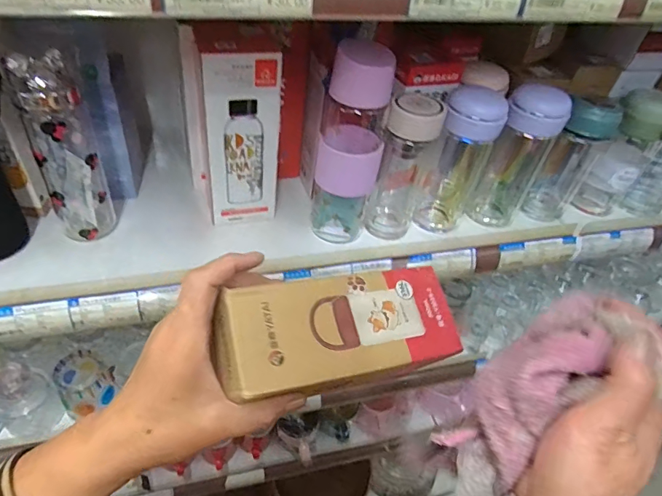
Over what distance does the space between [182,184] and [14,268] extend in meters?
0.20

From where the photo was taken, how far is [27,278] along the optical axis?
449mm

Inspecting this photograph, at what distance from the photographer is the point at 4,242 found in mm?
445

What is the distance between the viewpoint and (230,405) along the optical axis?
0.27m

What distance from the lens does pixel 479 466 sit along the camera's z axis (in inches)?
11.70

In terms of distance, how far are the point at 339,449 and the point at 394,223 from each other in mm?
589

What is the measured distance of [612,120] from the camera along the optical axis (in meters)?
0.53

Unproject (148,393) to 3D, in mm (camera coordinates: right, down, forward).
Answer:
(-112, 89, 261)

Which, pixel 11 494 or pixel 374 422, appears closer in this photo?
pixel 11 494

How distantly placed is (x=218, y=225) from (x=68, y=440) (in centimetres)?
30.6

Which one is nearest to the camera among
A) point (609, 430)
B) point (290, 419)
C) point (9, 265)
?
point (609, 430)

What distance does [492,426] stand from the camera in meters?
0.28

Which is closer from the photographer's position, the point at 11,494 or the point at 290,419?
the point at 11,494

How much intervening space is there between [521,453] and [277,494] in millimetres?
1011

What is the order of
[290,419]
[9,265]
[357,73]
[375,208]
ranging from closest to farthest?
1. [357,73]
2. [9,265]
3. [375,208]
4. [290,419]

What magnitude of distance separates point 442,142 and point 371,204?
4.55 inches

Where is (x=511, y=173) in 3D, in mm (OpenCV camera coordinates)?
(233, -97, 582)

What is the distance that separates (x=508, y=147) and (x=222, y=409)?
458 millimetres

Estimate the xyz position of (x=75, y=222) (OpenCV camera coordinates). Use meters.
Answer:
(-0.291, -0.028, 0.481)

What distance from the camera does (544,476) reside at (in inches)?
10.02

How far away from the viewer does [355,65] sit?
15.74 inches

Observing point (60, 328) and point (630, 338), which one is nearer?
point (630, 338)

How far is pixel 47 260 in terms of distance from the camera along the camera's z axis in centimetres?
46.5
